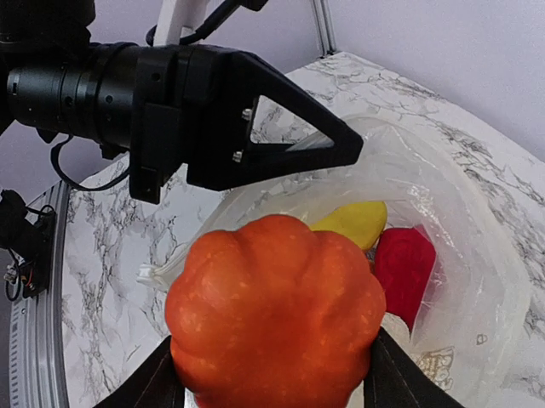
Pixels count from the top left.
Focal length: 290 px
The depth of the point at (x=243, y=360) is 0.07 meters.
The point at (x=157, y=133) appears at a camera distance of 0.11 meters.
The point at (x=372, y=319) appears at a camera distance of 0.08 meters.
